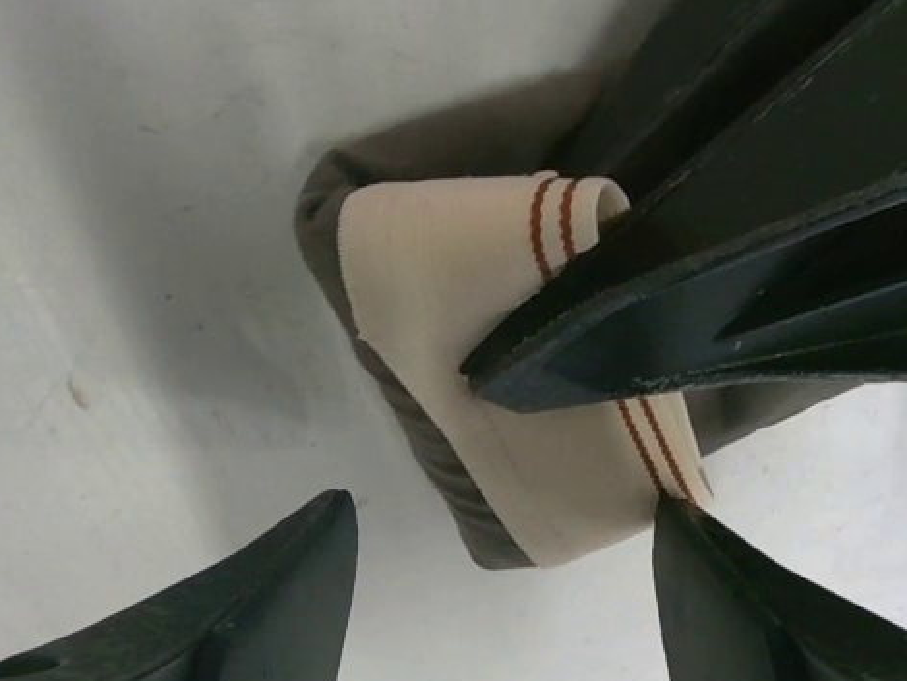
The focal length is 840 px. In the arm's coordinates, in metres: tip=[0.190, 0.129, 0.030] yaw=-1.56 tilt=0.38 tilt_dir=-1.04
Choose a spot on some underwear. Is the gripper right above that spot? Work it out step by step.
Underwear: at (468, 304)
Where the gripper would land: (500, 502)
Offset right in the picture ≈ -0.005 m
Offset up in the picture ≈ 0.045 m
Picture right, in the arm's axes = (cos(yaw), sin(yaw)) = (cos(-1.56), sin(-1.56)) = (0.011, -1.000)
Picture up, in the arm's axes = (-sin(yaw), cos(yaw)) = (1.000, 0.011)
Move = offset right * picture right + offset up * picture up = -0.005 * (0.011, -1.000) + 0.045 * (1.000, 0.011) = (0.045, 0.005) m
Goal = tip + move = (0.190, 0.129) + (0.045, 0.005) = (0.235, 0.134) m
Length of the move = sqrt(0.045^2 + 0.005^2) = 0.045 m
Lined up (within 0.02 m)? 0.045 >= 0.02, so no
